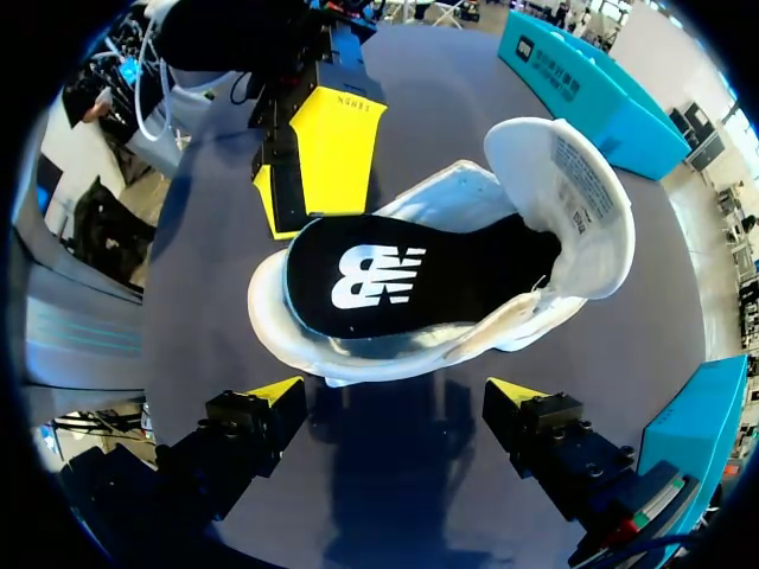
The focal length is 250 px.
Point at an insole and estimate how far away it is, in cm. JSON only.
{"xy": [368, 275], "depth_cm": 11.6}
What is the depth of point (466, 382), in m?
0.19
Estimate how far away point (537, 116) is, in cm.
27.9
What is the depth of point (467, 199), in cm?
12.6
